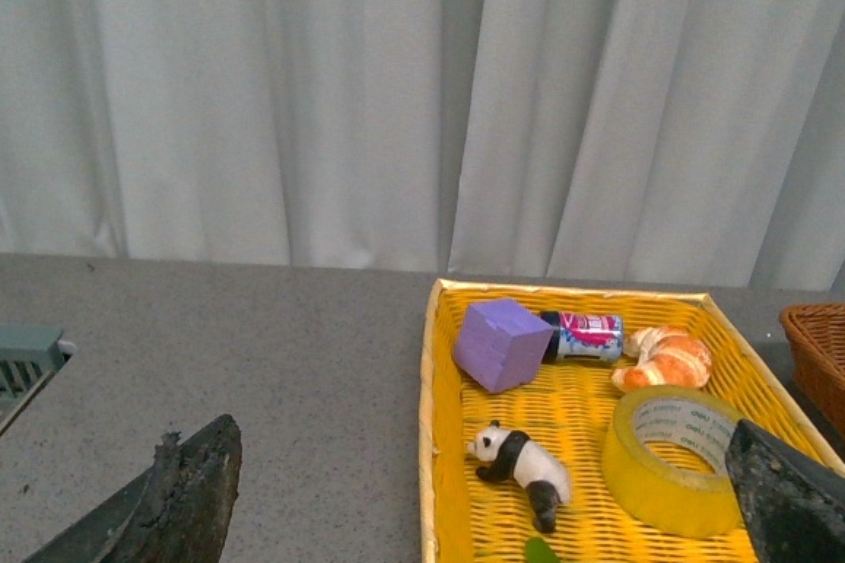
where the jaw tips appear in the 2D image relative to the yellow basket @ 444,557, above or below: above
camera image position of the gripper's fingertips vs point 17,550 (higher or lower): higher
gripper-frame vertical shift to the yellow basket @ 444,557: down 20 centimeters
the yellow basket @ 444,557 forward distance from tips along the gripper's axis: 14 centimeters
